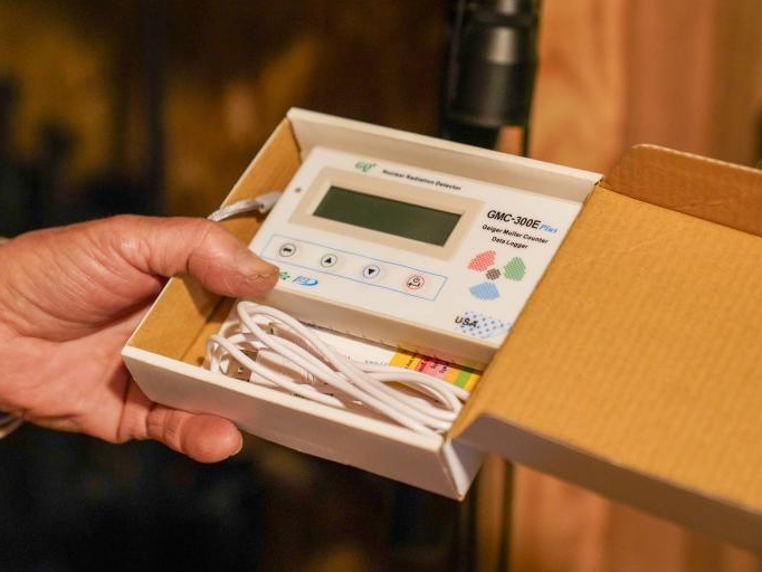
[request] What's the z-distance of the spot at pixel [36, 333] from the camera? I need it in cm. Roughly is fine. Leave out the unit.
[reply] 78
[request] What's the z-distance of the gmc-300e plus device from the camera? I need it in cm. Roughly is fine. Leave out the unit.
[reply] 70
[request] What's the z-distance of the white usb cable at [329, 370] from the camera? I need it in cm. Roughly is fine. Leave out the unit.
[reply] 66
[request] What's the z-distance of the spot at pixel [417, 50] from the camera? I need it in cm. Roughly is fine. Leave out the unit.
[reply] 96
[request] What's the z-distance of the spot at pixel [736, 307] from the camera? I need it in cm. Roughly is fine. Leave out the unit.
[reply] 62
[request] What's the z-distance of the spot at pixel [448, 401] from the camera? I need it in cm. Roughly is fine. Leave out the unit.
[reply] 65
